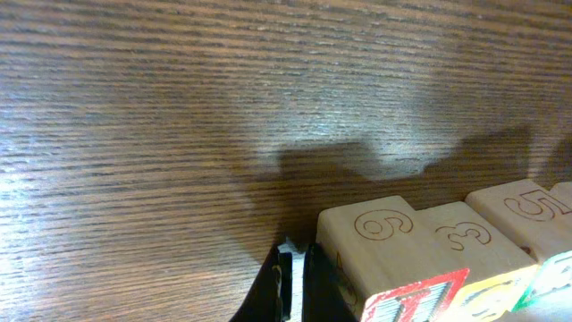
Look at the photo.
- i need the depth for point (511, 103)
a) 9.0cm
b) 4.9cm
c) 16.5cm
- a
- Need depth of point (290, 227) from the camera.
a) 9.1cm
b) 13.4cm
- a
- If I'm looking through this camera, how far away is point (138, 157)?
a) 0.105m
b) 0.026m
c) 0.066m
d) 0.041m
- c
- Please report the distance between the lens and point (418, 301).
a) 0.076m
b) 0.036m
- a
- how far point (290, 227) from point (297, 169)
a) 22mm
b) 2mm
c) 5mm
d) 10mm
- a
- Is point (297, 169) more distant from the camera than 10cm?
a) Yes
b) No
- b
